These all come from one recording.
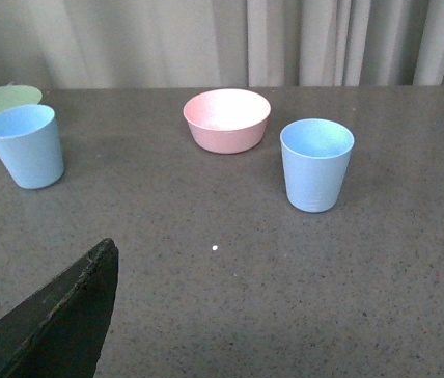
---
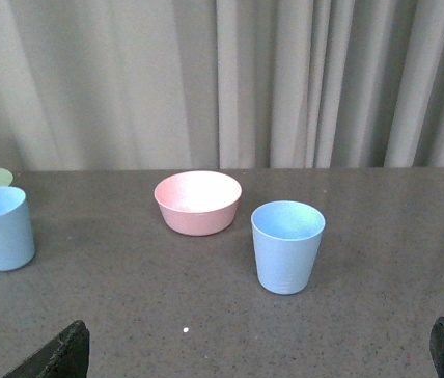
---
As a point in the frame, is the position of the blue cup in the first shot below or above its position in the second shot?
above
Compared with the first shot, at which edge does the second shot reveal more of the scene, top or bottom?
top
